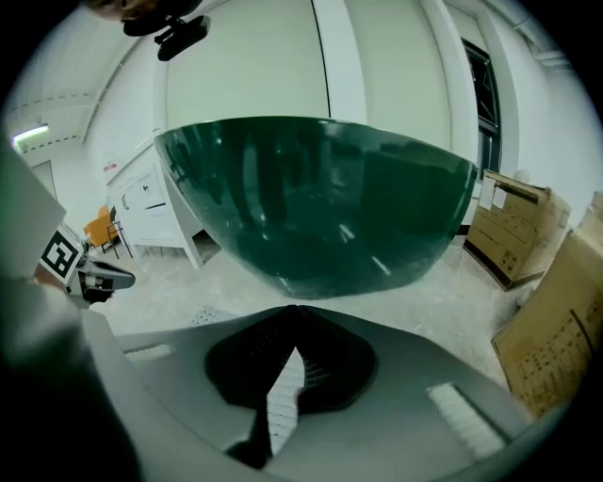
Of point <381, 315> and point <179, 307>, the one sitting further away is point <179, 307>.
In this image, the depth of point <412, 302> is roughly 448 mm.
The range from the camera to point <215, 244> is 1017 mm.
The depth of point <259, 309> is 508 mm.
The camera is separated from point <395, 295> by 496 mm.
